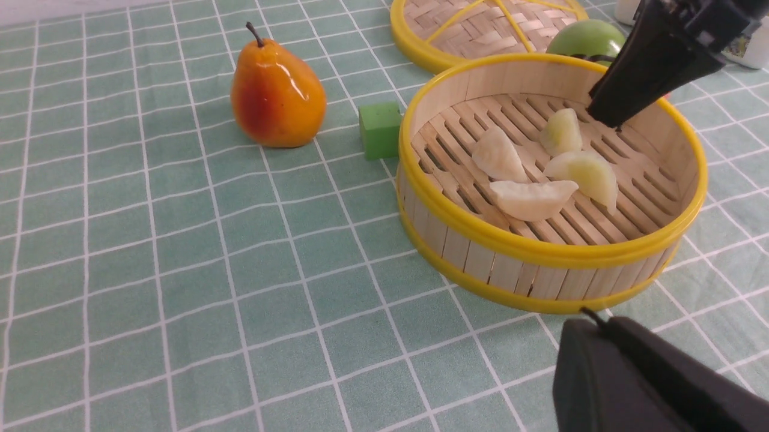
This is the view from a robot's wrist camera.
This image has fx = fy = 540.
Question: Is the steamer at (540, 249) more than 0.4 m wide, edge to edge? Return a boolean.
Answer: False

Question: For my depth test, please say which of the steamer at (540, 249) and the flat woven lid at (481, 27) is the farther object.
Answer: The flat woven lid sits farther back.

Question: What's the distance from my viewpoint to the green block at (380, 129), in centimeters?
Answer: I'd say 45.5 cm.

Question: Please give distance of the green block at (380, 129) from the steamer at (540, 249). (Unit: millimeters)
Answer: That's roughly 188 mm.

